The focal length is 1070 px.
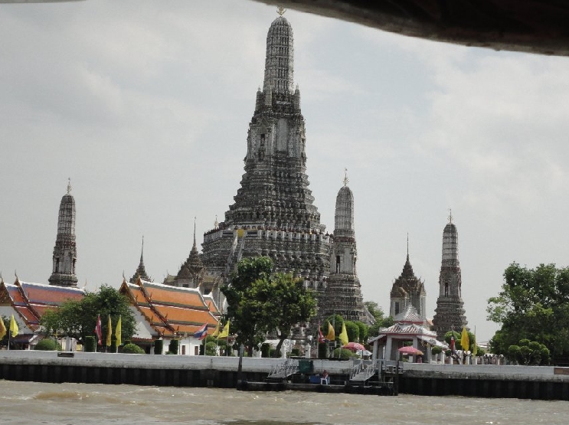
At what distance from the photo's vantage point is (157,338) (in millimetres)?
69725

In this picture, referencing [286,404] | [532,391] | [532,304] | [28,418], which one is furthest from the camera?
[532,304]

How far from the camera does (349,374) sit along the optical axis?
174 ft

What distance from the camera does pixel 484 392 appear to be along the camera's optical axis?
5097 cm

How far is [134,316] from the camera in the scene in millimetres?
68485

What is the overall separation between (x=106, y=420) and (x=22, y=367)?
77.9ft

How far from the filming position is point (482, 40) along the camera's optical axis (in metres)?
3.04

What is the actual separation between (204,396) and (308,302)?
1973 cm

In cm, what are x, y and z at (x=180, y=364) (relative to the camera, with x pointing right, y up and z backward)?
(-527, -771, -5419)

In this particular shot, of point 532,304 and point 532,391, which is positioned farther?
point 532,304

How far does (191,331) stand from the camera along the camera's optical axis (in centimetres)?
7253

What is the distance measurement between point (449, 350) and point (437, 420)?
3491cm

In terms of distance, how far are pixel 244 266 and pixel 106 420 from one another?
135ft

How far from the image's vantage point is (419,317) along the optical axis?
63237 millimetres

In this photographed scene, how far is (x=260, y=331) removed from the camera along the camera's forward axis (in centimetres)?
6584

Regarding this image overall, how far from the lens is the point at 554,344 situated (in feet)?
201

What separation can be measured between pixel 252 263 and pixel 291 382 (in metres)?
24.0

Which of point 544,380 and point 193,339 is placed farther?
point 193,339

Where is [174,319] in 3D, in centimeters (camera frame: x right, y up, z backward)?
(-741, -726, -7248)

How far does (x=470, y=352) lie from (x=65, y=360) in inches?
1324

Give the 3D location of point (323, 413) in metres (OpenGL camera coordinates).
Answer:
(1.38, -7.11, -37.77)

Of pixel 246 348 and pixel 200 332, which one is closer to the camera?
pixel 200 332

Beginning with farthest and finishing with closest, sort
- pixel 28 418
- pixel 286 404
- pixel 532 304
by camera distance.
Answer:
pixel 532 304, pixel 286 404, pixel 28 418
